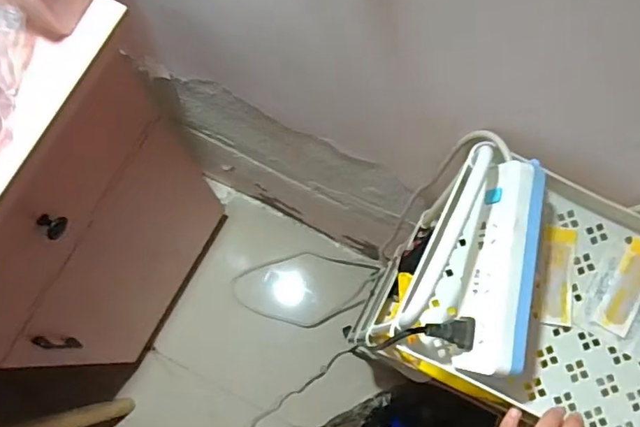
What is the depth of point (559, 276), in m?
0.484
